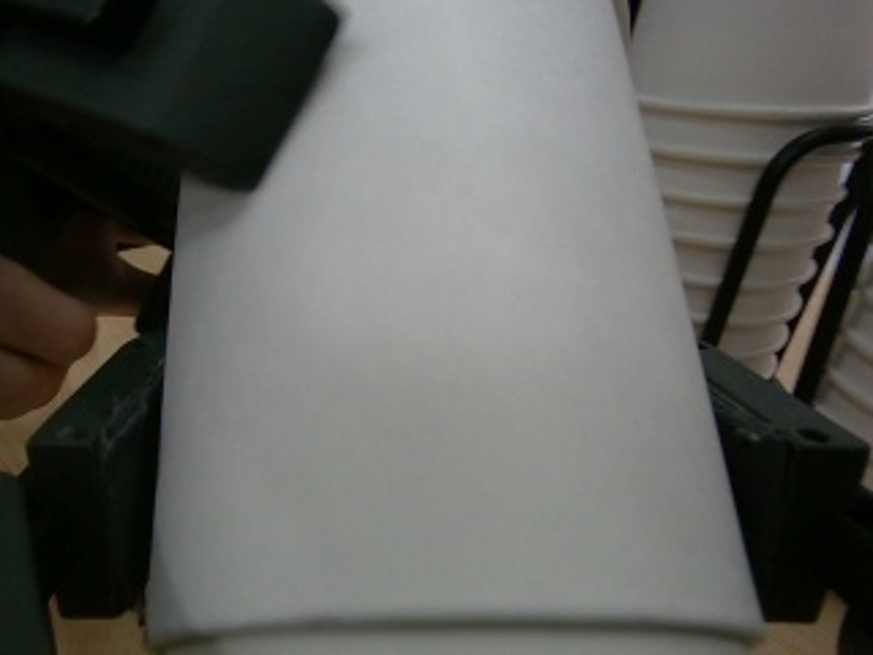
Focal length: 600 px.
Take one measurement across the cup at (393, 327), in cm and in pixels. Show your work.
Physical span: about 6.0 cm
Edge pixels: (173, 327), (691, 327)
Span in pixels = 691 - 173 = 518 px
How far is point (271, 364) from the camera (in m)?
0.060
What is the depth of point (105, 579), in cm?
6.8
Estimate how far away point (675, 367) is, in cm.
6.2
